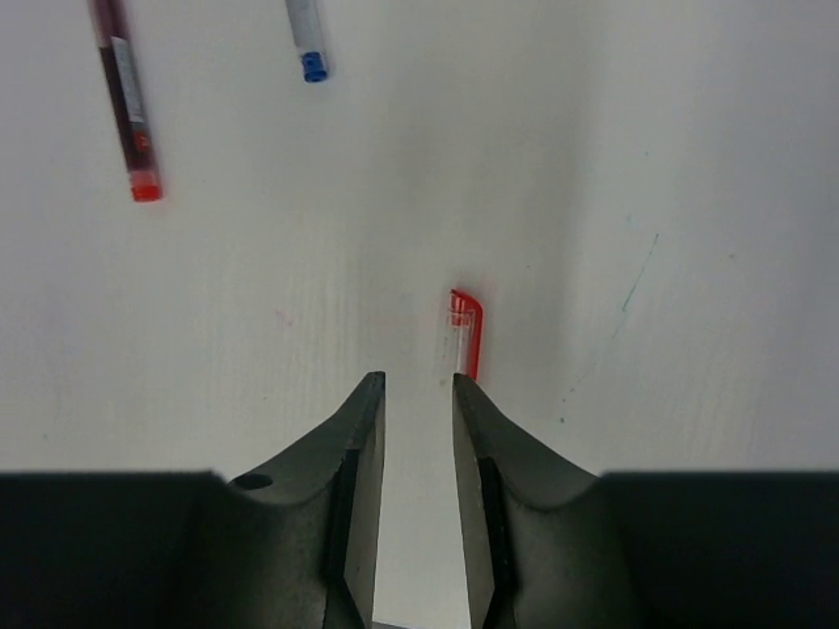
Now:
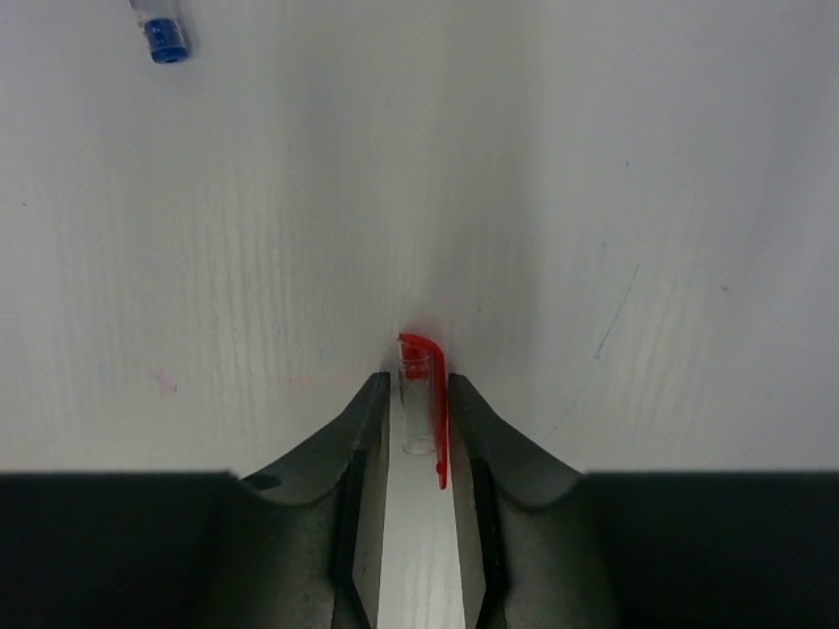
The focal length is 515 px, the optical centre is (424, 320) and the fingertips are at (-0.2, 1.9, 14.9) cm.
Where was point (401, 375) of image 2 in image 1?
[448, 322]
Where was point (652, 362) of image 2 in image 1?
[668, 318]
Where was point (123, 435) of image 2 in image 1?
[248, 361]
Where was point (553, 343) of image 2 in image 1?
[581, 300]
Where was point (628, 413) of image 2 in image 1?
[647, 363]
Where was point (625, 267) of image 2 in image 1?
[646, 237]
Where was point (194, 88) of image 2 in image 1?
[328, 99]
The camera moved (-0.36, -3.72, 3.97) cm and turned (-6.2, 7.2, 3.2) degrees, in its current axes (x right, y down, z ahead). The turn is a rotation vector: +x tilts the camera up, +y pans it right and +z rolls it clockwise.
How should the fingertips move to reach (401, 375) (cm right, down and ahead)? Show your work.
Same point in image 1: (448, 322)
Lens distortion: small
With the camera's turn undone = (448, 322) rotated by (6.2, -7.2, -3.2) degrees = (382, 266)
Parallax in y = 266 - 375 = -109 px
Pixels from centre = 266 - 320 = -54 px
Depth = (focal length * move down - pixels from centre * move ahead) / parallax = (515 * (-3.72) - (-54) * 3.97) / (-109) = (-1915.8 - (-214.38)) / (-109) = -1701.42 / (-109) = 15.6 cm
Right of the camera = (x - centre x) * depth / focal length = (401 - 424) * 15.6 / 515 = -0.7 cm
Down from the camera = (y - centre y) * depth / focal length = (375 - 320) * 15.6 / 515 = 1.7 cm
From the fingertips = (right, down, depth) - fingertips = (-0.7, 1.7, 15.6) - (-0.2, 1.9, 14.9) = (-0.5, -0.2, 0.7) cm
Between the fingers? maybe
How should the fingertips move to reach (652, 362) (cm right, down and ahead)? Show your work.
Same point in image 1: (668, 318)
Lens distortion: small
With the camera's turn undone = (668, 318) rotated by (6.2, -7.2, -3.2) degrees = (592, 252)
Parallax in y = 252 - 362 = -110 px
Pixels from centre = 252 - 320 = -68 px
Depth = (focal length * move down - pixels from centre * move ahead) / parallax = (515 * (-3.72) - (-68) * 3.97) / (-110) = (-1915.8 - (-269.96)) / (-110) = -1645.84 / (-110) = 15.0 cm
Right of the camera = (x - centre x) * depth / focal length = (652 - 424) * 15.0 / 515 = 6.6 cm
Down from the camera = (y - centre y) * depth / focal length = (362 - 320) * 15.0 / 515 = 1.2 cm
From the fingertips = (right, down, depth) - fingertips = (6.6, 1.2, 15.0) - (-0.2, 1.9, 14.9) = (6.8, -0.7, 0.1) cm
Between the fingers? no
